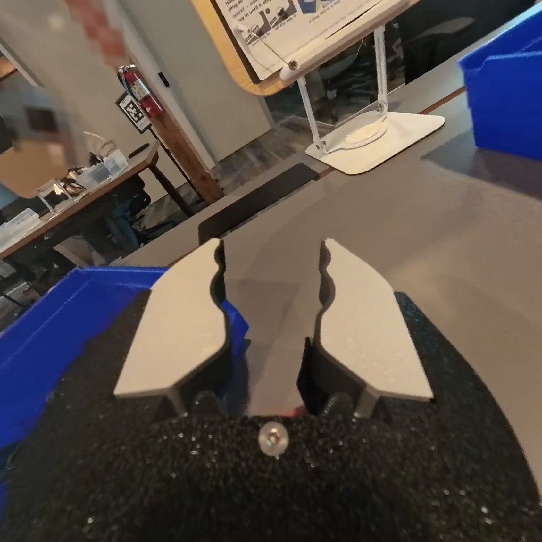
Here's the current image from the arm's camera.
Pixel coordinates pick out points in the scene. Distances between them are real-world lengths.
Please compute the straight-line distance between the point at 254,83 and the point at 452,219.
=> 0.321 meters
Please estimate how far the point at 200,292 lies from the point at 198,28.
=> 3.950 meters
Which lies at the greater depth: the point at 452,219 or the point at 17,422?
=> the point at 17,422
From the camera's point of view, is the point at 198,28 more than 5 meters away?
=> no
